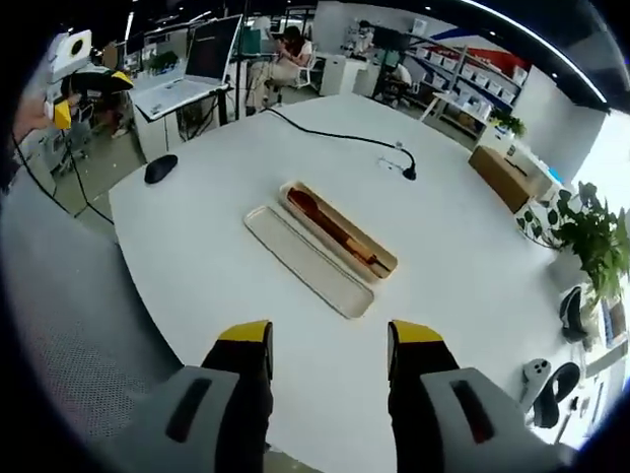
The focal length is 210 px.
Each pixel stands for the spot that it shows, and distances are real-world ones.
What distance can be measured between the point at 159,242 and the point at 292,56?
2.463 meters

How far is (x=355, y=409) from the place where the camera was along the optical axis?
0.195 metres

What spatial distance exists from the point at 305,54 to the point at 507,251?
8.482 ft

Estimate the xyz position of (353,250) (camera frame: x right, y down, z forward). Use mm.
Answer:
(59, 21, 324)

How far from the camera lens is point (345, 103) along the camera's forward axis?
826 millimetres

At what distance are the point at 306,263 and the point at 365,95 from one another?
449.4cm

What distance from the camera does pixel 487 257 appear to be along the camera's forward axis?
0.368 m

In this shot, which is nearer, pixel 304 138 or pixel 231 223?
pixel 231 223

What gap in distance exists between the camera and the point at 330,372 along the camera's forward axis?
0.225 metres

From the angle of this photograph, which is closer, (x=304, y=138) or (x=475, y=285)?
(x=475, y=285)

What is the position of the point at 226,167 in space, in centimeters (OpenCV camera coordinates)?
(-19.9, -15.0, 43.4)

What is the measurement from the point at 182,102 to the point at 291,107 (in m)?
0.419

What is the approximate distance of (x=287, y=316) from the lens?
0.866 ft

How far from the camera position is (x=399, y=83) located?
11.088ft

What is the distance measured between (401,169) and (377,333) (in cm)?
42.9

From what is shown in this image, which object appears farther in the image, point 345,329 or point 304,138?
point 304,138

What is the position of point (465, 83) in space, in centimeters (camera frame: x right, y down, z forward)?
(343.5, -351.1, 306.9)

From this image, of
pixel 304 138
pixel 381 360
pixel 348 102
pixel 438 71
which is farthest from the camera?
pixel 438 71

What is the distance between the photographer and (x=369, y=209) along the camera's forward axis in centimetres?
40.5

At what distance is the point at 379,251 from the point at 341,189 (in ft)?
0.556

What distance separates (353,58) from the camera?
10.935 ft

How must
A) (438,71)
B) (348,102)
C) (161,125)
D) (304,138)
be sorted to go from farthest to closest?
(438,71) > (161,125) > (348,102) > (304,138)

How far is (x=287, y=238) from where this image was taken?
339mm
